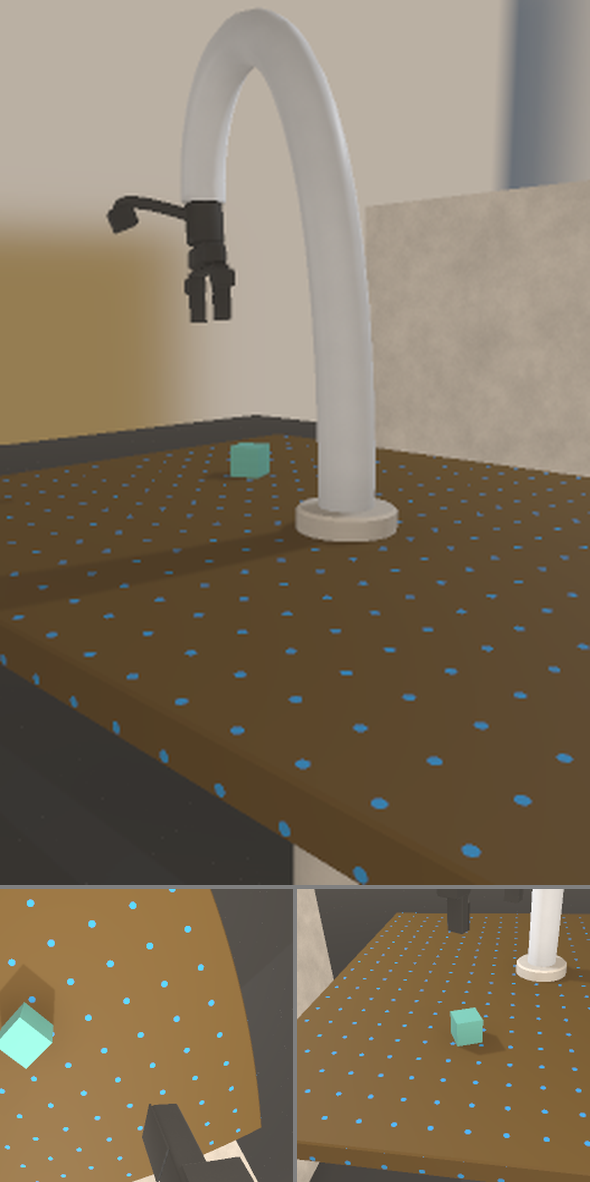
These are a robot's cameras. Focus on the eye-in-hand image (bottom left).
Operator: Looking at this photo, what's the depth of the spot at (28,1012), in metres? Digits only.
Robot: 0.271
Operator: How far does the block near (25,1036) lie from the point of view of this shot, in metres? Digits only.
Robot: 0.258
Operator: Let me know the depth of the spot at (70,1085). (Unit: metres) Digits only.
Robot: 0.332
Operator: what's the real distance the block near (25,1036) to the spot at (28,1012)
(Unit: metres) Digits only.
Robot: 0.025
Operator: please estimate depth for the spot at (77,929)
(Unit: metres) Digits only.
Robot: 0.264
Operator: Between the spot at (189,917) and the spot at (192,1049), what's closest to the camera?
Robot: spot at (189,917)
